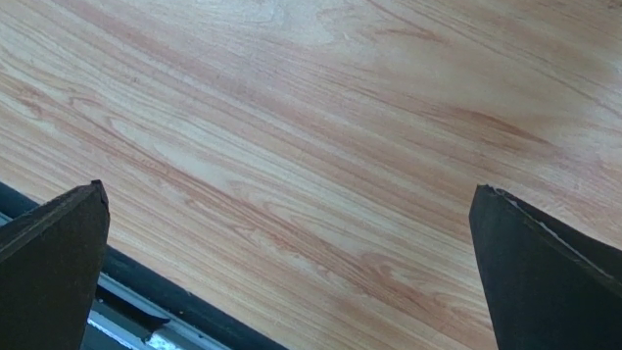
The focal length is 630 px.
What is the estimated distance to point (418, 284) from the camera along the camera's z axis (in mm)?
313

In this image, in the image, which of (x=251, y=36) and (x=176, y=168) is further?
(x=176, y=168)

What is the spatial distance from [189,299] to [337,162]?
0.425 feet

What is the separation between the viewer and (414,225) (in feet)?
0.992

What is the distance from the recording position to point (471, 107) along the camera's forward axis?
273mm

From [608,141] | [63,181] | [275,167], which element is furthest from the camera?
[63,181]

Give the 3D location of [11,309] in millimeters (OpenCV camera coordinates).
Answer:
(-47, 21, 100)

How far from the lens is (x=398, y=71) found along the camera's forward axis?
0.276 m

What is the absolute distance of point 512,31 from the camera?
256mm

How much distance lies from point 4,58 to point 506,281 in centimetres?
31.1

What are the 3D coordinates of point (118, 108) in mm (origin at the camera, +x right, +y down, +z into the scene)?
(-102, -36, 330)

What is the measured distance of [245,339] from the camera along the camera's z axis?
36.6 cm

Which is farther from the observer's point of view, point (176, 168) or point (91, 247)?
point (176, 168)

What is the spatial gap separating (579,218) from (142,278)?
9.38 inches

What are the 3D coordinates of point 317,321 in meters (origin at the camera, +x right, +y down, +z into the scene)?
(0.003, 0.076, 0.340)

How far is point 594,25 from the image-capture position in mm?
246

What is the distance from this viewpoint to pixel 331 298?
0.332 meters

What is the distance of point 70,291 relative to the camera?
4.93 inches

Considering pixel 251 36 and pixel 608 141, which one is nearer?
pixel 608 141

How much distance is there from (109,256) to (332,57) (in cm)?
18.6

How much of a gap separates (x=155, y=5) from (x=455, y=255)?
18.7cm

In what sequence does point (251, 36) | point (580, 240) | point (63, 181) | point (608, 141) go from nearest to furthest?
point (580, 240)
point (608, 141)
point (251, 36)
point (63, 181)

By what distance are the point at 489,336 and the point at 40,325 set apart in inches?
9.69
